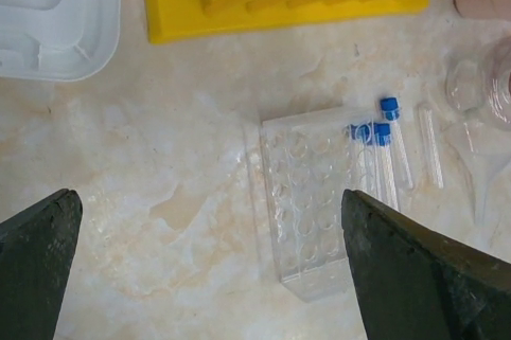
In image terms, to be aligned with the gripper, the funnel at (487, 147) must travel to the left.
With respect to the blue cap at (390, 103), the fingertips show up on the left side of the frame.
